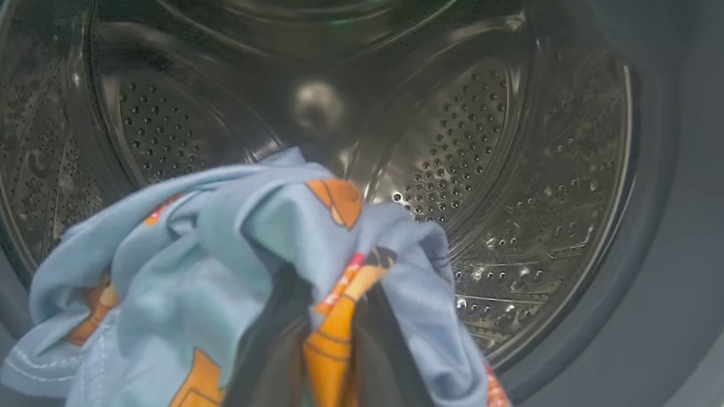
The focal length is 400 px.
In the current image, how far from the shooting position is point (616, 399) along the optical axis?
0.159m

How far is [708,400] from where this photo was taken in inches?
5.80

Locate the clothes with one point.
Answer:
[208, 264]

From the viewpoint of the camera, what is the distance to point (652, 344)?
0.152m

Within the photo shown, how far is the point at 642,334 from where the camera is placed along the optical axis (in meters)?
0.156

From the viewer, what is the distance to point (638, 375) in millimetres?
154

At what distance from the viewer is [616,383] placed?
0.161 m
